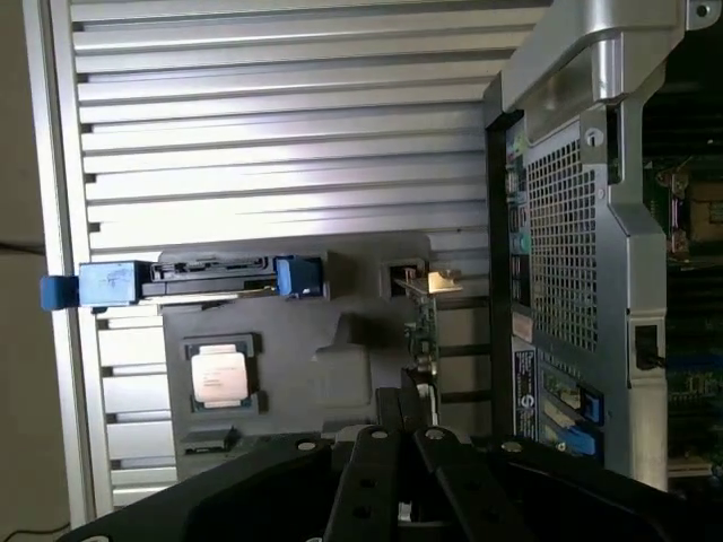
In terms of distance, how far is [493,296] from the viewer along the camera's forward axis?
34.3 cm

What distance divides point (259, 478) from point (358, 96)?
321mm

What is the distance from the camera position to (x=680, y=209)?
0.339 meters

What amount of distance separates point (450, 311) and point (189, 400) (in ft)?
0.726

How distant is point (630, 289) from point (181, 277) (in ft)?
0.657

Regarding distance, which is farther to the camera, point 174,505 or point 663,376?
point 663,376

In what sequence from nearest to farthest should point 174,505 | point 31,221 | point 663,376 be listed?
point 174,505
point 663,376
point 31,221

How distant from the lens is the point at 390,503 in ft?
0.260

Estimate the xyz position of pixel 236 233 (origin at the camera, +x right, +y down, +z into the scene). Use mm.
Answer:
(-100, -35, 358)

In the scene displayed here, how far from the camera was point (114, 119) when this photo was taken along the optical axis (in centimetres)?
35.2

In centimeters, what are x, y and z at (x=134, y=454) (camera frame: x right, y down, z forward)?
(-18.7, 14.8, 36.5)

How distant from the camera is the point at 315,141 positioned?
354 millimetres

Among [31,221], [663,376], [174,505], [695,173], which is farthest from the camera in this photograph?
[31,221]

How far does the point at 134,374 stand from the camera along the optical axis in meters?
0.363

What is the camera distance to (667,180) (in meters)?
0.339

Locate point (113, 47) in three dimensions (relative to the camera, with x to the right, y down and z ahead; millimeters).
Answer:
(-196, -181, 349)

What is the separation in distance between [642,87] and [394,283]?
18.0cm

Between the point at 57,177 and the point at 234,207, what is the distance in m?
0.145

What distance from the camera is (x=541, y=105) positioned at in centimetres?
27.5

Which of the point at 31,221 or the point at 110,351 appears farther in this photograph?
the point at 31,221

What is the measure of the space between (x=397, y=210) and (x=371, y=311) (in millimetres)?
83

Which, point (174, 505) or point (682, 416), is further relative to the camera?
point (682, 416)

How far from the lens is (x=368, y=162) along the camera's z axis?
1.166ft
